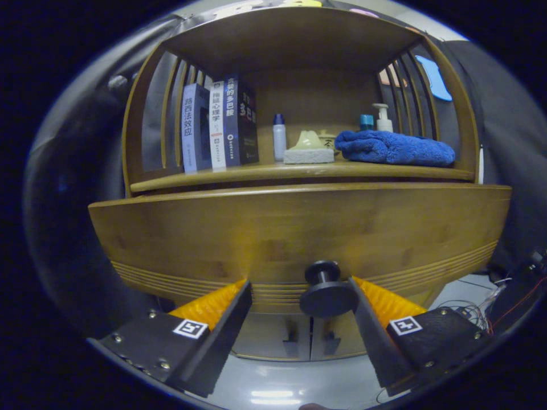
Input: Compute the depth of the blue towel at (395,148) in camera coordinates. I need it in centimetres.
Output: 18.8 centimetres
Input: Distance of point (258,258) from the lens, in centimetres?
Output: 13.9 centimetres
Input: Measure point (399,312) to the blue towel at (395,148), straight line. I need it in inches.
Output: 8.3 inches
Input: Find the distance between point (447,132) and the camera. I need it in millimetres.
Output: 214 millimetres
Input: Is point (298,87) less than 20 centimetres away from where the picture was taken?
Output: nope
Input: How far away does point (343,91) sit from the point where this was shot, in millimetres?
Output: 446 millimetres
